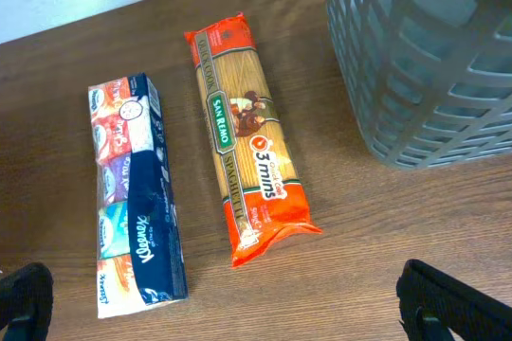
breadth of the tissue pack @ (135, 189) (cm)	7.6
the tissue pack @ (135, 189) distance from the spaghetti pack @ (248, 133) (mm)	133
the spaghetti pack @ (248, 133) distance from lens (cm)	33.4
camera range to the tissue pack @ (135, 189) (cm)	31.5
